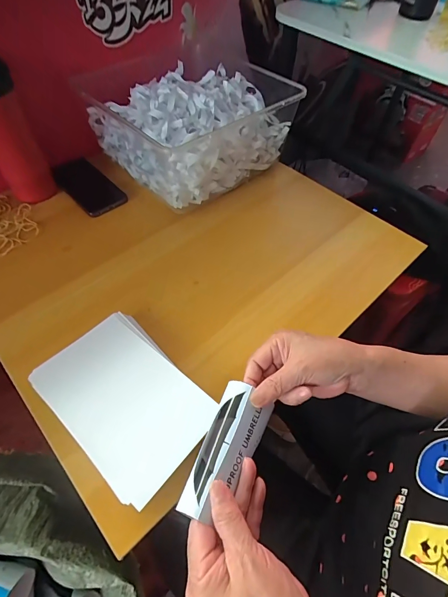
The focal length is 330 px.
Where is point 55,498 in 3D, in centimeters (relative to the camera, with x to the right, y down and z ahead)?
(-21.0, 24.9, 40.6)

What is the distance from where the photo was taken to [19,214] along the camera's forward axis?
553 millimetres

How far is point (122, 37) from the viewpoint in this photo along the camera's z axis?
561mm

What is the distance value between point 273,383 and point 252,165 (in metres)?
0.438

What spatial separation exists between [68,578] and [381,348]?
419 millimetres

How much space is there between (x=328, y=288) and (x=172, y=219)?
0.276 metres

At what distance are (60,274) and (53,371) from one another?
17.7 cm

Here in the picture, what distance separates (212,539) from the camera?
0.803 ft

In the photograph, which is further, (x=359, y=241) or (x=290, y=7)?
(x=290, y=7)

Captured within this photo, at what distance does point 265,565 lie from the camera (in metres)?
0.228

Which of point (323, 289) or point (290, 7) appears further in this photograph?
point (290, 7)

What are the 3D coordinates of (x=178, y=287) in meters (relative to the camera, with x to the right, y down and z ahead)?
(-0.066, -0.016, 0.472)

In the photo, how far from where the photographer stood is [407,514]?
0.238 metres

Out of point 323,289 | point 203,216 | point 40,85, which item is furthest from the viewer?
point 40,85

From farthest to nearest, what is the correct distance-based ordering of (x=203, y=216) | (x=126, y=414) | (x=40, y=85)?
(x=40, y=85)
(x=203, y=216)
(x=126, y=414)

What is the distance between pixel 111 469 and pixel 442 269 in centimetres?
75.8

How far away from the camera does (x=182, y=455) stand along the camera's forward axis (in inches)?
12.92

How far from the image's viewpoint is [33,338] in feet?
1.393

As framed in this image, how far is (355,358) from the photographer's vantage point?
1.050 feet

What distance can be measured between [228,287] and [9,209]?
406 mm

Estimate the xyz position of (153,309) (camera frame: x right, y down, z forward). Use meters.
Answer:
(-0.097, 0.016, 0.450)

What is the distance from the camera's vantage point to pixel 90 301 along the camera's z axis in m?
0.456

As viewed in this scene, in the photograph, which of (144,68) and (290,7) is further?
(290,7)
